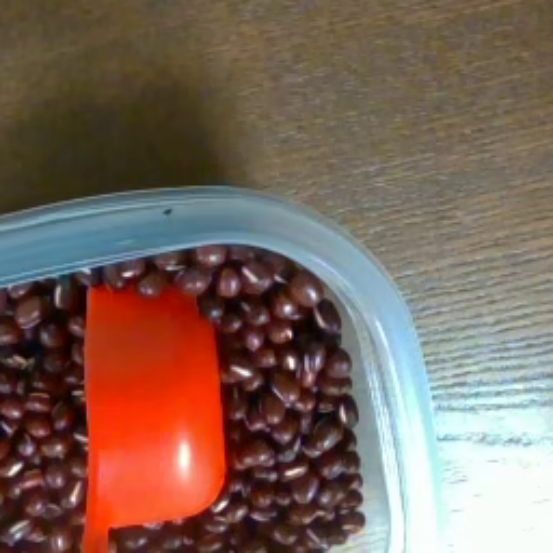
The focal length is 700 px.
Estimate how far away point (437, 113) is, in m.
0.200
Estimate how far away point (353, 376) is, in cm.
15.8
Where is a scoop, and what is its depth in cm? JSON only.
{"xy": [154, 417], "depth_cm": 14.8}
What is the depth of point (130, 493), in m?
0.151
